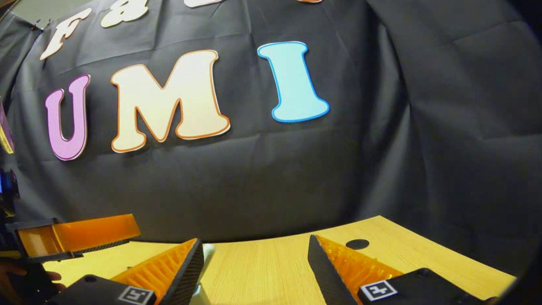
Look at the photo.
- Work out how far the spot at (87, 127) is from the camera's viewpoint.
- The camera is 0.499 meters from the spot at (87, 127).
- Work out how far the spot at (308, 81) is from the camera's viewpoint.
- The camera is 0.600 meters from the spot at (308, 81).
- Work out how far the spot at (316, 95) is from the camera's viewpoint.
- The camera is 0.597 meters from the spot at (316, 95).
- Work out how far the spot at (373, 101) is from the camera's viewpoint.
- The camera is 0.611 meters from the spot at (373, 101).
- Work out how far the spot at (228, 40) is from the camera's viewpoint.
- The camera is 0.600 meters from the spot at (228, 40).
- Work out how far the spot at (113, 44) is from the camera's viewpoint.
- The camera is 0.521 meters from the spot at (113, 44).
